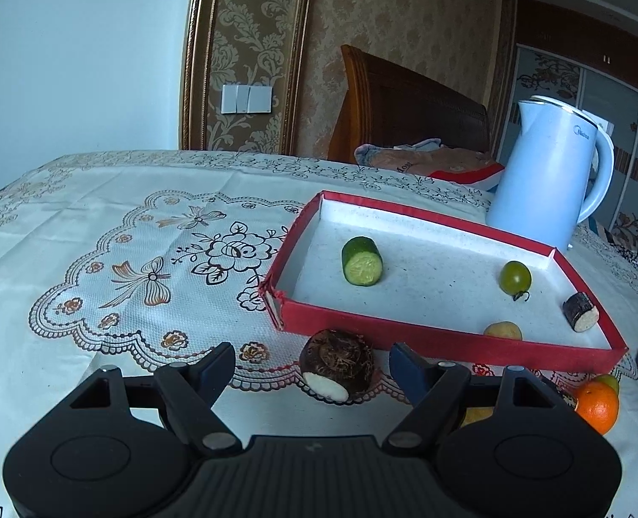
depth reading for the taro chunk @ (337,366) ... 16 centimetres
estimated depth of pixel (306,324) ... 19 centimetres
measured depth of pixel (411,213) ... 35 centimetres
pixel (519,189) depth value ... 39 centimetres
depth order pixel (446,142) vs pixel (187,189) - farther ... pixel (446,142)
